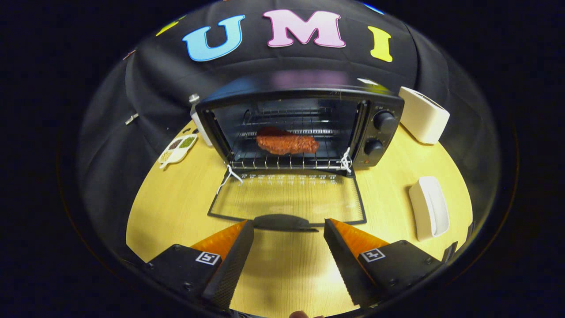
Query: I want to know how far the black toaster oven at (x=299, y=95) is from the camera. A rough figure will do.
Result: 16 centimeters
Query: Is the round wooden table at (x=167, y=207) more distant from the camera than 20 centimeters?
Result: yep
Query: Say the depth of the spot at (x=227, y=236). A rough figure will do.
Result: 11 centimeters
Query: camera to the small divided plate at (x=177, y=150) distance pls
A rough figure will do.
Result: 40 centimeters
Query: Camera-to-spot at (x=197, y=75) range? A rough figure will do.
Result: 47 centimeters
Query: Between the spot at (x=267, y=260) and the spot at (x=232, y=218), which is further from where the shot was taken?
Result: the spot at (x=232, y=218)
